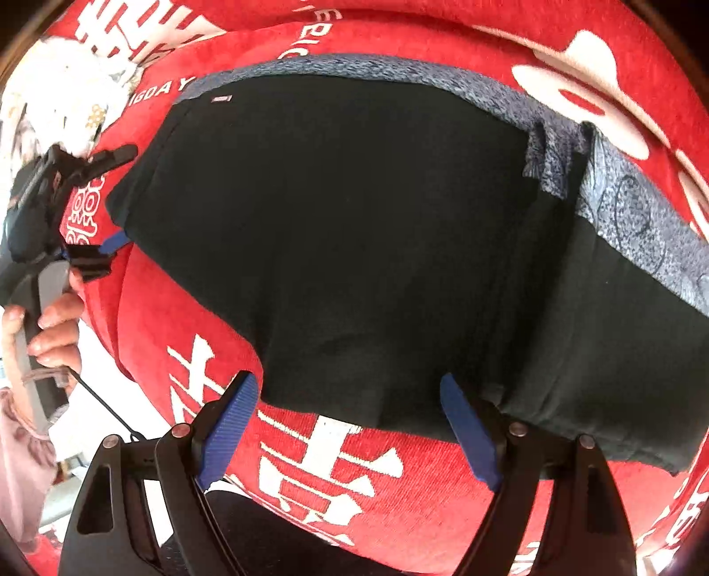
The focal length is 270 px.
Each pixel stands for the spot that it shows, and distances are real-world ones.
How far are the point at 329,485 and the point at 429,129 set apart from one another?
8.50 inches

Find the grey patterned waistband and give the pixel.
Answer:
(414,72)

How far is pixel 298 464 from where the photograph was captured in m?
0.156

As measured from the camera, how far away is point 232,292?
5.60 inches

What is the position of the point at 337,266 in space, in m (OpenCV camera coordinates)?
(-0.005, -0.017, 0.122)

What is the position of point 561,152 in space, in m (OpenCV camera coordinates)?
(0.096, -0.068, 0.081)

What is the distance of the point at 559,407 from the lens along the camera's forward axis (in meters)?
0.086

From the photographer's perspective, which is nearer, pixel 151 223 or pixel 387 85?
pixel 387 85

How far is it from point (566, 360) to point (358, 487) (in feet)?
0.455

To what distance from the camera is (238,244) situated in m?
0.141

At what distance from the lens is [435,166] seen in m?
0.111

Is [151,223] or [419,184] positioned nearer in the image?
[419,184]

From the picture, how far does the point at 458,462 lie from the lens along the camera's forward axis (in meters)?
0.126

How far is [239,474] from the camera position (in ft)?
0.604

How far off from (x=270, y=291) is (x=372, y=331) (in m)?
0.055

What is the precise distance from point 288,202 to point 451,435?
0.139 metres

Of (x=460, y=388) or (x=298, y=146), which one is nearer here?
(x=460, y=388)

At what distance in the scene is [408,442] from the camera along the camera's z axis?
0.134 meters
